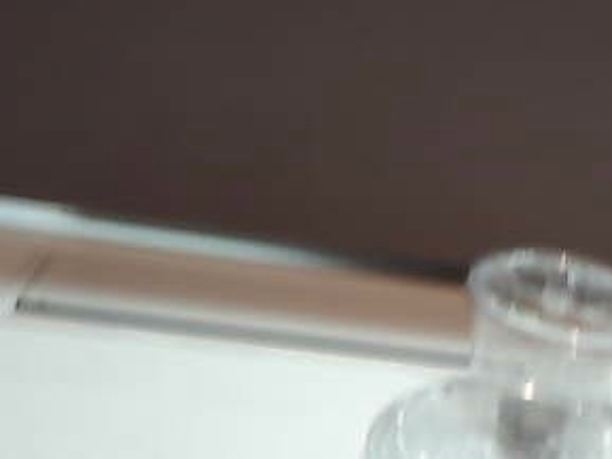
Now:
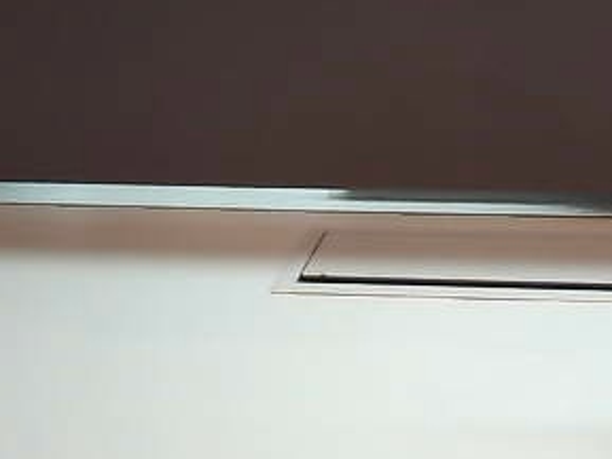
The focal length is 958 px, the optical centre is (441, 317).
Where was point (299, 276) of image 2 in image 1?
[16, 304]
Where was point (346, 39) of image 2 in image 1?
[88, 63]
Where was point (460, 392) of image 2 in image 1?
[171, 445]
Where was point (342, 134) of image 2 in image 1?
[73, 157]
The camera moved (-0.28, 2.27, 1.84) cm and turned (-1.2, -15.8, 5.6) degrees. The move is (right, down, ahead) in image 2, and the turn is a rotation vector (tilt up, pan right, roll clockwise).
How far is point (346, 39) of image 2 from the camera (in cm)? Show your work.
Same point in image 1: (88, 63)
Lens distortion: small
Without the rotation = (88, 63) rotated by (1.2, 15.8, -5.6) degrees = (343, 79)
Parallax in y = 79 - 39 = 40 px
Pixels from centre = 79 - 317 = -238 px
Depth = (focal length * move down - pixels from centre * move ahead) / parallax = (958 * 2.27 - (-238) * 1.84) / 40 = (2174.66 - (-437.92)) / 40 = 2612.58 / 40 = 65.3 cm
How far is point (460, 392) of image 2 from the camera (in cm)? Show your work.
Same point in image 1: (171, 445)
Lens distortion: small
Without the rotation = (171, 445) rotated by (1.2, 15.8, -5.6) degrees = (454, 432)
Parallax in y = 432 - 392 = 40 px
Pixels from centre = 432 - 317 = 115 px
Depth = (focal length * move down - pixels from centre * move ahead) / parallax = (958 * 2.27 - 115 * 1.84) / 40 = (2174.66 - 211.6) / 40 = 1963.06 / 40 = 49.1 cm
